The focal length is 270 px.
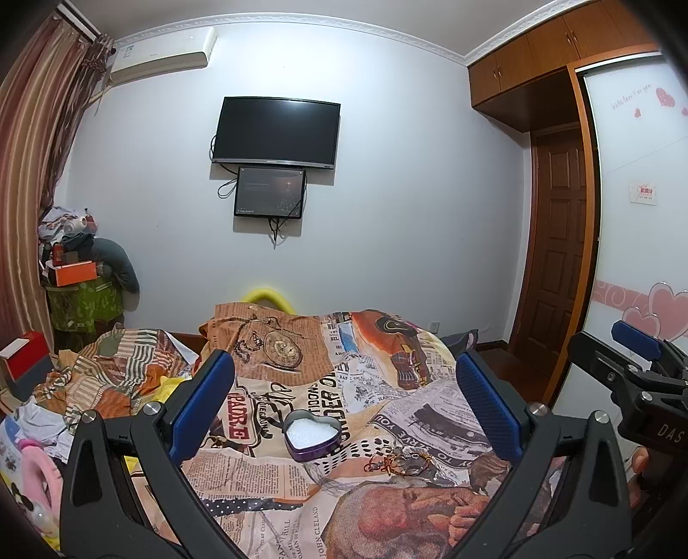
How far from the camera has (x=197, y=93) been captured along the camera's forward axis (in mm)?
1207

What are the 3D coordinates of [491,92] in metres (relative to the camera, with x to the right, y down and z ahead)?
(1.074, -1.355, 1.363)

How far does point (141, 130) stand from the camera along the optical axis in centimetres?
115.8

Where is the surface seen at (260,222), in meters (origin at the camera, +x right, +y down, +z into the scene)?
(-0.501, -0.323, 1.488)

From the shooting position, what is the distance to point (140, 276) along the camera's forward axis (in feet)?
4.440

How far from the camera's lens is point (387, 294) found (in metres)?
1.760

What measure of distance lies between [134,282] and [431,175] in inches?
82.93

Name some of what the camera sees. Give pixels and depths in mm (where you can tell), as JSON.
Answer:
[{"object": "wardrobe", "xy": [635, 194]}, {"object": "TV", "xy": [274, 132], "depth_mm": 1332}, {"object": "door", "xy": [558, 257], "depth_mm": 1541}, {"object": "bedspread", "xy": [388, 387]}, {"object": "purple heart-shaped tin", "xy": [313, 434], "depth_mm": 391}, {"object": "pink toy", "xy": [34, 473]}]

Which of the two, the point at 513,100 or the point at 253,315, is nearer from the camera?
the point at 253,315

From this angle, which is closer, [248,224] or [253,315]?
[253,315]

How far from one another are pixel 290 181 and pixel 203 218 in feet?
1.893

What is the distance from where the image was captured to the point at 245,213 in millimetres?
1395

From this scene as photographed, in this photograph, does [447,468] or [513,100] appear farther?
[513,100]

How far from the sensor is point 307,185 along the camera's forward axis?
1.506m

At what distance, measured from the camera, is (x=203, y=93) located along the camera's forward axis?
1219mm

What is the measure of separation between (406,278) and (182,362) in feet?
4.726

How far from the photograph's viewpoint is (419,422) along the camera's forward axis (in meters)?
0.423

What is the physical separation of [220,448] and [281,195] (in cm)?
132.7
